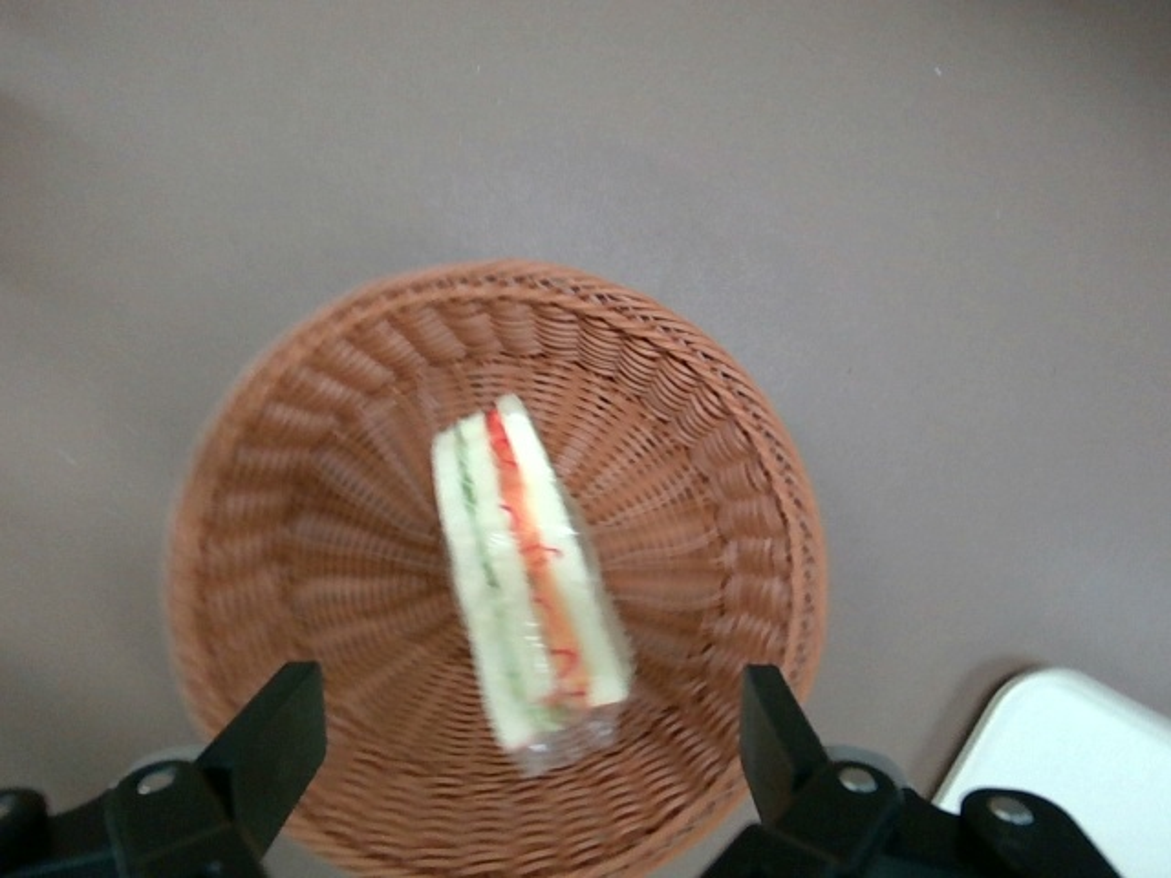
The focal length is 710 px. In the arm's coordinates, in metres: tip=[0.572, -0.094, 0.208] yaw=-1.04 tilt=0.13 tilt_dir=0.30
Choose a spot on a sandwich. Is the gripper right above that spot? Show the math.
Sandwich: pixel (522, 569)
Spot straight below the gripper: (548, 581)
Offset right in the image ≈ -0.010 m
Offset up in the image ≈ 0.003 m
Image right, in the arm's axes = (cos(yaw), sin(yaw)) = (cos(-1.04), sin(-1.04)) = (0.506, -0.862)
Image up, in the arm's axes = (-sin(yaw), cos(yaw)) = (0.862, 0.506)
Move = offset right · image right + offset up · image up = -0.010 · (0.506, -0.862) + 0.003 · (0.862, 0.506) = (-0.002, 0.010) m
Goal = tip + move = (0.572, -0.094) + (-0.002, 0.010) = (0.570, -0.084) m
Distance to move = √((-0.002)² + 0.010²) = 0.010 m
Lined up (within 0.02 m)? 0.010 < 0.02, so yes
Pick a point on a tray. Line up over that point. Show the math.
Tray: pixel (1080, 750)
Spot straight below the gripper: (548, 581)
Offset right in the image ≈ 0.283 m
Offset up in the image ≈ -0.124 m
Image right, in the arm's axes = (cos(yaw), sin(yaw)) = (cos(-1.04), sin(-1.04)) = (0.506, -0.862)
Image up, in the arm's axes = (-sin(yaw), cos(yaw)) = (0.862, 0.506)
Move = offset right · image right + offset up · image up = 0.283 · (0.506, -0.862) + (-0.124) · (0.862, 0.506) = (0.036, -0.307) m
Goal = tip + move = (0.572, -0.094) + (0.036, -0.307) = (0.608, -0.401) m
Distance to move = √(0.036² + (-0.307)²) = 0.309 m
Lined up already (within 0.02 m)? 0.309 ≥ 0.02, so no
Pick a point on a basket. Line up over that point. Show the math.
Basket: pixel (332, 531)
Spot straight below the gripper: (548, 581)
Offset right in the image ≈ -0.110 m
Offset up in the image ≈ 0.006 m
Image right, in the arm's axes = (cos(yaw), sin(yaw)) = (cos(-1.04), sin(-1.04)) = (0.506, -0.862)
Image up, in the arm's axes = (-sin(yaw), cos(yaw)) = (0.862, 0.506)
Move = offset right · image right + offset up · image up = -0.110 · (0.506, -0.862) + 0.006 · (0.862, 0.506) = (-0.050, 0.098) m
Goal = tip + move = (0.572, -0.094) + (-0.050, 0.098) = (0.522, 0.004) m
Distance to move = √((-0.050)² + 0.098²) = 0.110 m
Lined up already (within 0.02 m)? 0.110 ≥ 0.02, so no
